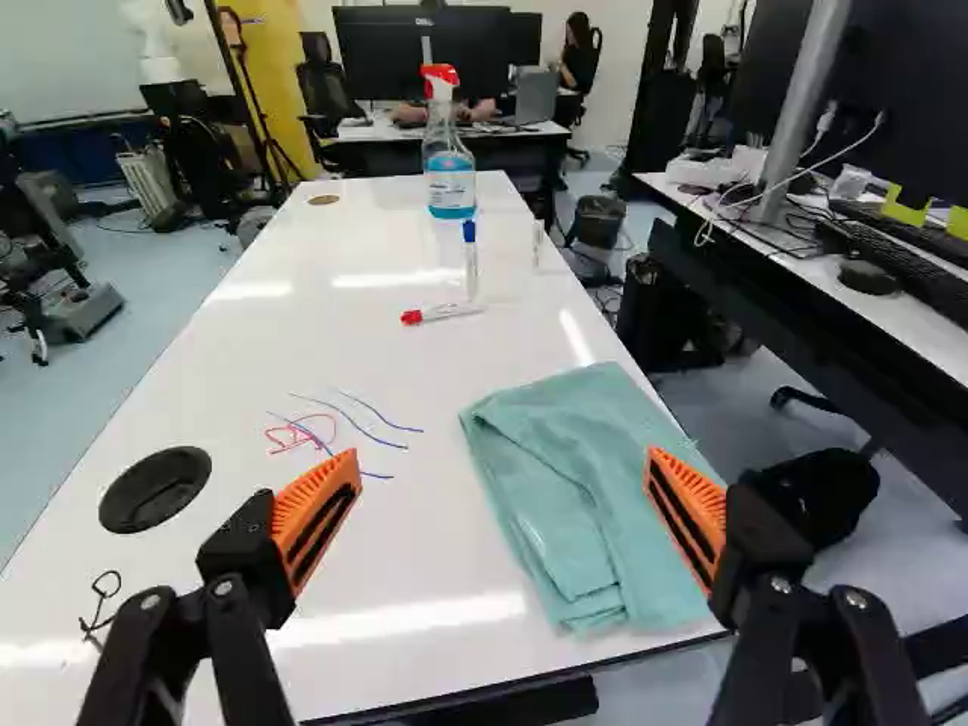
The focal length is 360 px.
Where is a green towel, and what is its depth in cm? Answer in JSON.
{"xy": [584, 492], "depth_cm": 30.8}
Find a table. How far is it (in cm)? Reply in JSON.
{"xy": [409, 558], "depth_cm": 28.2}
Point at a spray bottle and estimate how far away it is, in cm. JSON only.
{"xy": [449, 176], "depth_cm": 76.1}
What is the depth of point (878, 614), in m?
0.092
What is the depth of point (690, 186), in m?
0.982
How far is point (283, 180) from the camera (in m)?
3.108
